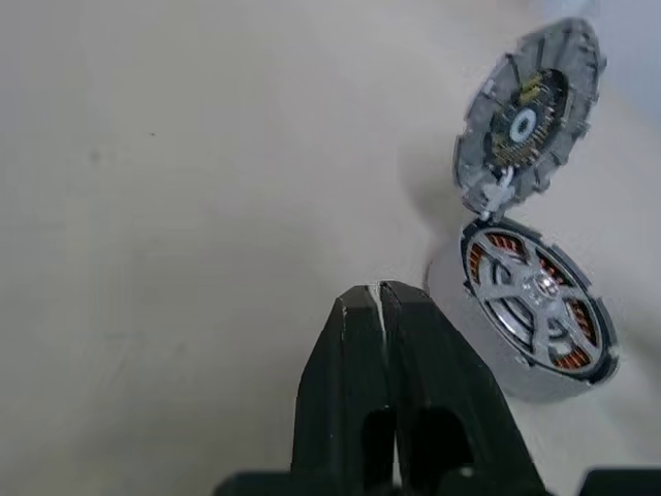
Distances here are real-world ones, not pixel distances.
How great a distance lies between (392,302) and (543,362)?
99mm

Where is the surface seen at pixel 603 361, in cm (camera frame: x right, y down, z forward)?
(11.0, 4.5, 16.2)

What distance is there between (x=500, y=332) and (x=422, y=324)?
3.48 inches

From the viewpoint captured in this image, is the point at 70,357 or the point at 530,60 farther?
the point at 530,60

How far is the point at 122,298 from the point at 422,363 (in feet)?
0.299

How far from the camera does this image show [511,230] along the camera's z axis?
183mm

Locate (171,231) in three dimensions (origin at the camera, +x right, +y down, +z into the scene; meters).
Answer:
(-0.053, -0.006, 0.135)

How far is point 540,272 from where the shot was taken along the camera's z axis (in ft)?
0.589

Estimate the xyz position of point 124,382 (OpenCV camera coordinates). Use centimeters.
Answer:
(-5.5, 3.5, 10.8)

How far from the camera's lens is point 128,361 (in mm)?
111

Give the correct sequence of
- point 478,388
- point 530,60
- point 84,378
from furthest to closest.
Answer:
1. point 530,60
2. point 84,378
3. point 478,388

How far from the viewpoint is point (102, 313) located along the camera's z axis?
4.48 inches

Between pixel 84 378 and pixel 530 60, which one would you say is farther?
pixel 530 60

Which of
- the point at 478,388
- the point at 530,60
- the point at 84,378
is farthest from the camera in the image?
the point at 530,60

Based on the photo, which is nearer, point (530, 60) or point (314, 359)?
point (314, 359)

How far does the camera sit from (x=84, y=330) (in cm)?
11.0

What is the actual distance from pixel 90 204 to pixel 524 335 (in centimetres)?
16.0

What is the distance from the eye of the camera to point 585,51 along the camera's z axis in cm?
15.2

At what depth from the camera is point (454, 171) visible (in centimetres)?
16.4

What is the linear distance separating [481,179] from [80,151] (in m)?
0.151

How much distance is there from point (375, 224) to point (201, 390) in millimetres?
103

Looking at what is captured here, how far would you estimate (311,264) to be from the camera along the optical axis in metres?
0.153

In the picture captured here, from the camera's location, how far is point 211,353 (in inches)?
4.67
